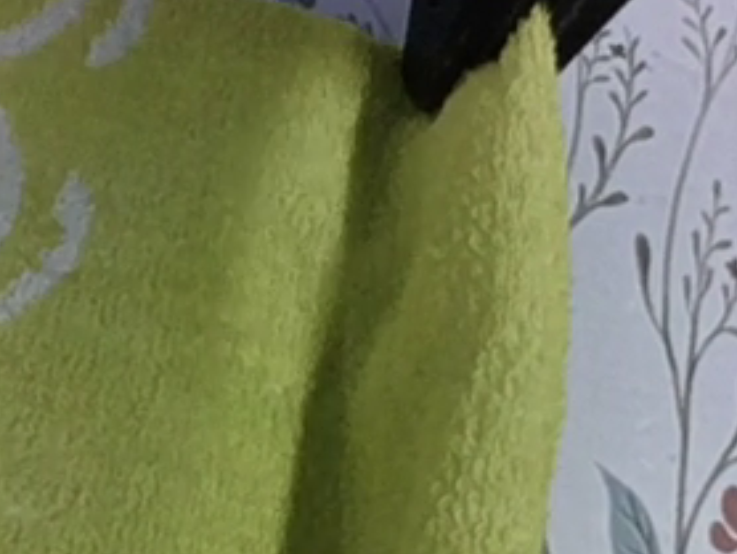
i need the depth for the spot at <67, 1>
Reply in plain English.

Depth: 13.1 cm.

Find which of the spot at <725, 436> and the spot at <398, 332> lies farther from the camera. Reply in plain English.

The spot at <725, 436> is further away.

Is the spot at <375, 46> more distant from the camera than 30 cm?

no

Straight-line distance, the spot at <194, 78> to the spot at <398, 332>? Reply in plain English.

Straight line: 5.1 cm.

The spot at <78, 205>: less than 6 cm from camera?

no

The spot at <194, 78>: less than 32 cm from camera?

yes

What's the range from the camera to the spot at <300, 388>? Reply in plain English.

Its depth is about 11.7 cm.

